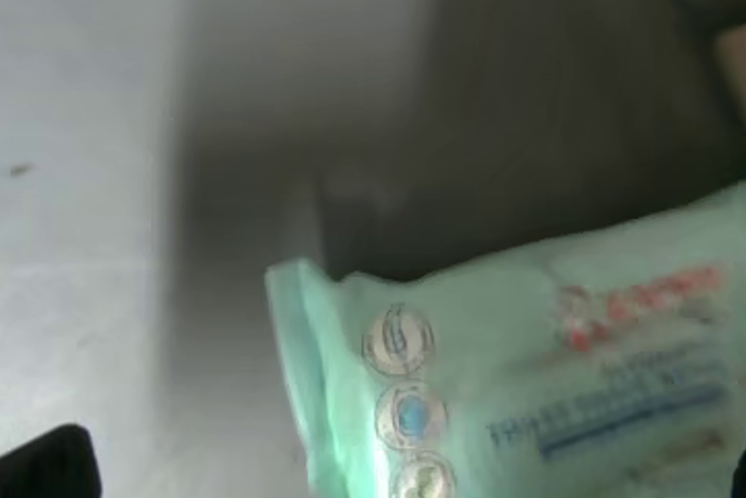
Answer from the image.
In this image, the green wipes pack sits on the gripper's right.
The camera sees the green wipes pack at a depth of 14 cm.
